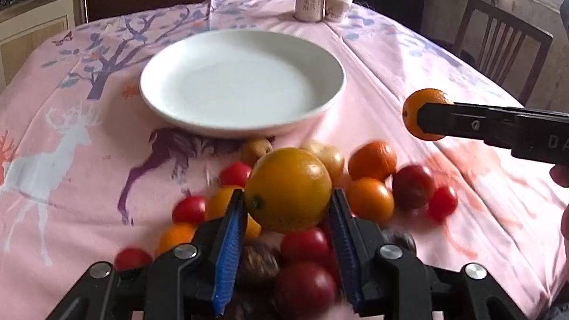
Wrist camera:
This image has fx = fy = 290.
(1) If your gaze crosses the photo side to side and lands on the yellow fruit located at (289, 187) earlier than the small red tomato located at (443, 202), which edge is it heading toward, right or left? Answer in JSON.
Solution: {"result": "right"}
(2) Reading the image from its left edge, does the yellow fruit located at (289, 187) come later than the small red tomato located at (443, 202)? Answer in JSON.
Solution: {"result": "no"}
